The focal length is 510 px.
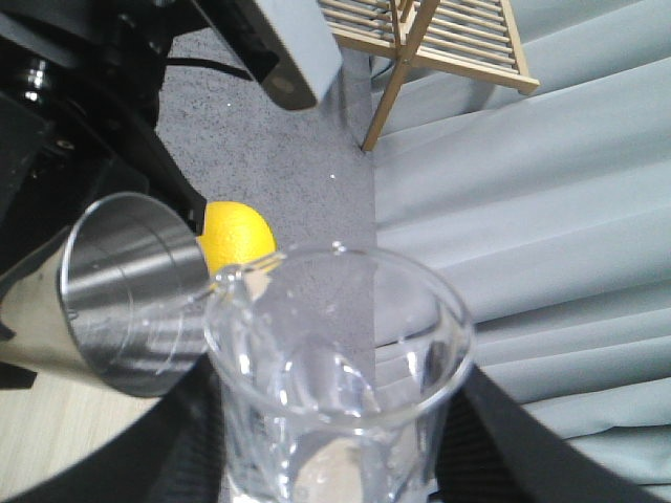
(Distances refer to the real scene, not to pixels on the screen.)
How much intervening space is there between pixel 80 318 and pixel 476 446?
93mm

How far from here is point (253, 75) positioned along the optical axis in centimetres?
17.6

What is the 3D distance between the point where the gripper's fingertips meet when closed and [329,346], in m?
0.009

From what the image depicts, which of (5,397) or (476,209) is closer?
(5,397)

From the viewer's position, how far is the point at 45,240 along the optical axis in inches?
5.61

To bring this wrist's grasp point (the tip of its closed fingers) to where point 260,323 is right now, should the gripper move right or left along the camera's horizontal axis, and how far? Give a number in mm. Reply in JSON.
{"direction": "left", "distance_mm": 17}

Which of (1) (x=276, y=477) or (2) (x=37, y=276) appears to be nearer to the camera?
(1) (x=276, y=477)

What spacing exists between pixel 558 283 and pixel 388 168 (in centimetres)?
33.6

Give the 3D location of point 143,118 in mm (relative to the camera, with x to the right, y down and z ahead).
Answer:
(-66, -41, 175)

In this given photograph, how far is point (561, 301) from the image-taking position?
2.062ft

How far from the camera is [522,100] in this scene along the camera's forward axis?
0.764 metres

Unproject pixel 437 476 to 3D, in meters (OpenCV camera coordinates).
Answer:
(0.020, 0.049, 0.107)

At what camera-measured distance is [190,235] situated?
14.5cm

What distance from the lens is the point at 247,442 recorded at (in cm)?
8.7

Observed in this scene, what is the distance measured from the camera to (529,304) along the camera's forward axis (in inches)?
25.09

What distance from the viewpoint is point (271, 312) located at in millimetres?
110

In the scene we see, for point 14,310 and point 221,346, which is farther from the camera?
point 14,310

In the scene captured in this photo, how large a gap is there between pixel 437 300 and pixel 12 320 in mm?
100

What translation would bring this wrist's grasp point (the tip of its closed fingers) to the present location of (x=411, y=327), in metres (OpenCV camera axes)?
(0.018, -0.010, 0.014)

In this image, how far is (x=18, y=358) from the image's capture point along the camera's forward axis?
0.424 feet

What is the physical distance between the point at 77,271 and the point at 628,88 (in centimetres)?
74.0

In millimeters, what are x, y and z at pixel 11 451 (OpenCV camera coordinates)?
(-151, 97, 238)

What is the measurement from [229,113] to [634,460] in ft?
1.684

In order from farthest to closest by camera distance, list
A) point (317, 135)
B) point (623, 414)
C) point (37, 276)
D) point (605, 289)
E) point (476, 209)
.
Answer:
point (476, 209)
point (317, 135)
point (605, 289)
point (623, 414)
point (37, 276)

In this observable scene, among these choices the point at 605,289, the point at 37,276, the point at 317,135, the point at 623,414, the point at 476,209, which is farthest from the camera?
the point at 476,209

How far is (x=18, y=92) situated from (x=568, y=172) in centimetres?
70.4

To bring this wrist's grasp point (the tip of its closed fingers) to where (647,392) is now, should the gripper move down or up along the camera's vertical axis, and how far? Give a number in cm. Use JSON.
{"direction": "down", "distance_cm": 11.8}
